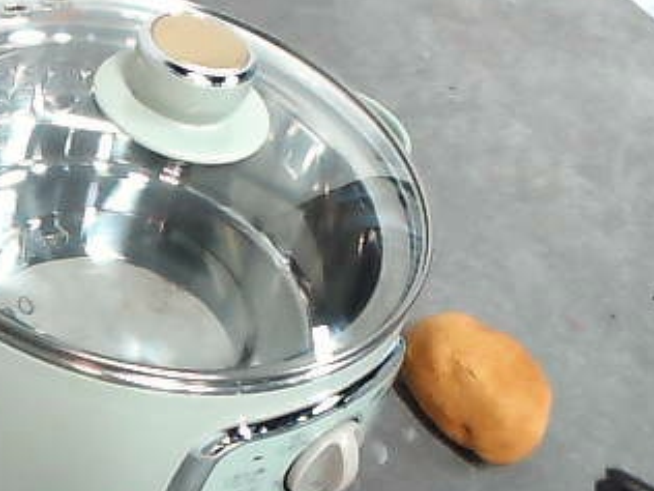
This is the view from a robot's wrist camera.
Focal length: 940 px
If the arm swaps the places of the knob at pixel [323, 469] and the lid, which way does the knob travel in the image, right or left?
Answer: Left
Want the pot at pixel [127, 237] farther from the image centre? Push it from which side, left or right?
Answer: Right
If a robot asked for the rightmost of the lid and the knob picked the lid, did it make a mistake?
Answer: Yes
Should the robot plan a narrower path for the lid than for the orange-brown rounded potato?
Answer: No
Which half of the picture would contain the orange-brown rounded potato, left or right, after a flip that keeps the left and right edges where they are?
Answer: Right
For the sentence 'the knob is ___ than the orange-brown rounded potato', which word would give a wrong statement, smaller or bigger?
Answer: Bigger
